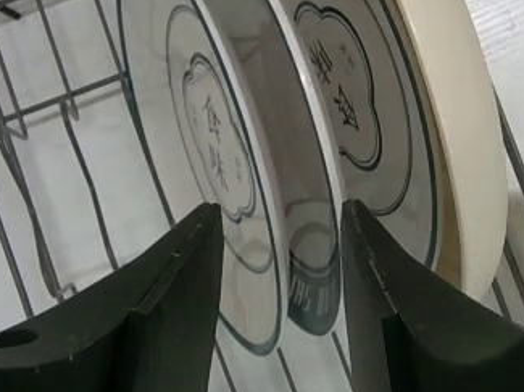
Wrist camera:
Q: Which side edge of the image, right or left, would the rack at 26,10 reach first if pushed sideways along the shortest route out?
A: left
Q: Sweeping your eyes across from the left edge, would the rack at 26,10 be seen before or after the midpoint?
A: before
